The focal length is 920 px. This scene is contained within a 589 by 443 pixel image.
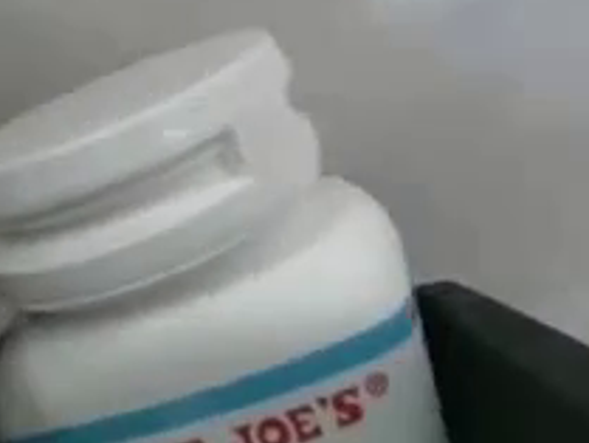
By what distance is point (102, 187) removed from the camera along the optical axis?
0.084 metres

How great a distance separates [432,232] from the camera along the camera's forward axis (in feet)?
0.454

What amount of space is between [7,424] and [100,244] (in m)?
0.022

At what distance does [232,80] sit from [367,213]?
20mm

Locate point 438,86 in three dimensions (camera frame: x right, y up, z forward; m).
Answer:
(0.019, 0.019, 0.131)

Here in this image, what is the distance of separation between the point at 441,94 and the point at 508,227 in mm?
22

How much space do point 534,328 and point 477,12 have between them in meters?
0.050

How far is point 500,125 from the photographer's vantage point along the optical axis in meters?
0.133

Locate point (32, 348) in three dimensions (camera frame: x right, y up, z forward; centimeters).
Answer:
(-2.6, -1.3, 8.9)

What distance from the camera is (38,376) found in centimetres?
8.8

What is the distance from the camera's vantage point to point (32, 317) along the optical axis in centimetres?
9.3

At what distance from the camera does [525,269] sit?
0.141 metres

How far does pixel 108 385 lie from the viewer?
0.282 feet

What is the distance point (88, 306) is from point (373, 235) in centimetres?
2.9

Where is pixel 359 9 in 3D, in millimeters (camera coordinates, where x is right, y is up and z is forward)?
(8, 29, 126)

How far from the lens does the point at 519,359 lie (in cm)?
8.8

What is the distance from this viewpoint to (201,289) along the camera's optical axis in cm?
8.7
